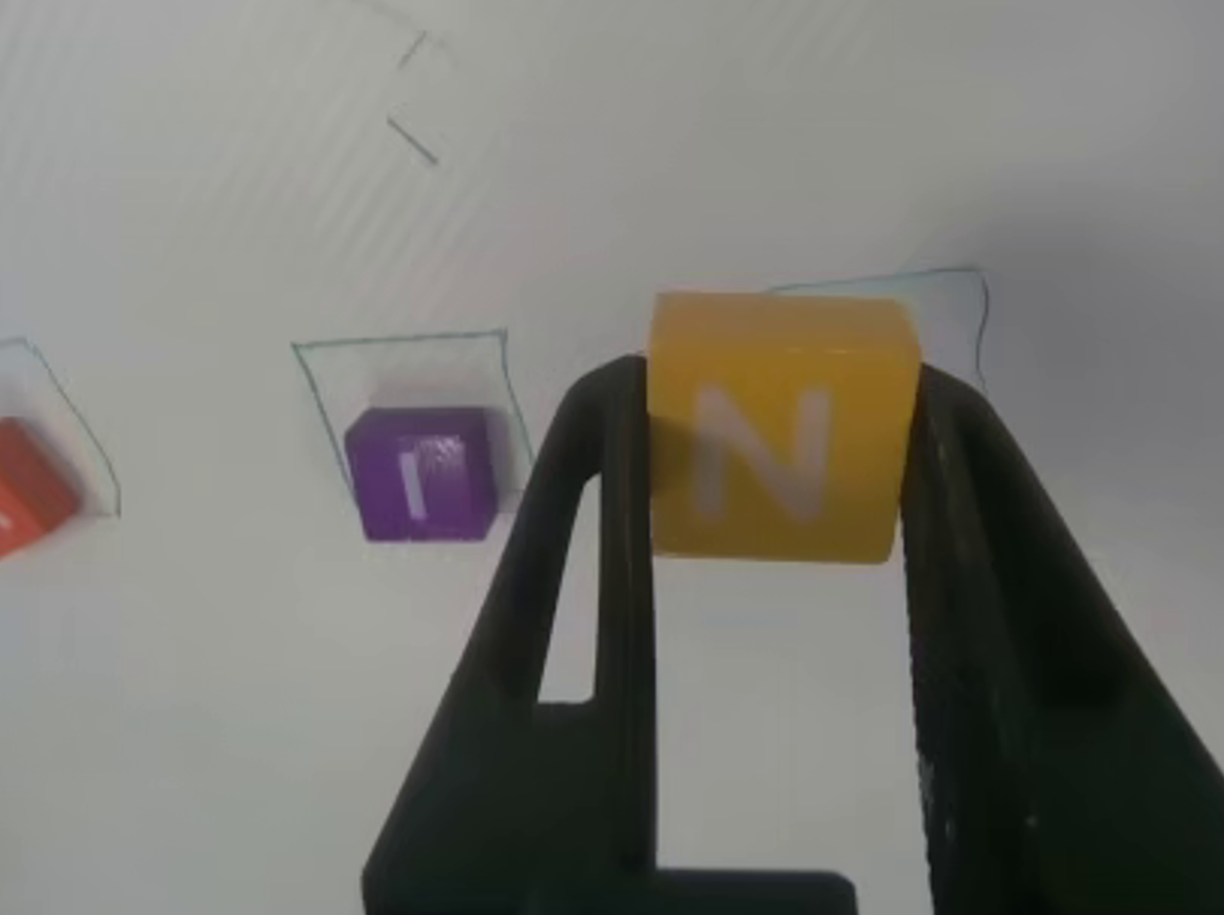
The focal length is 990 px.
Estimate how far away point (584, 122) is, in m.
0.205
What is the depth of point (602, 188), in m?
0.211
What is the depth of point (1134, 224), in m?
0.206
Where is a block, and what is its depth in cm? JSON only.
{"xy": [778, 369], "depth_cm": 11.1}
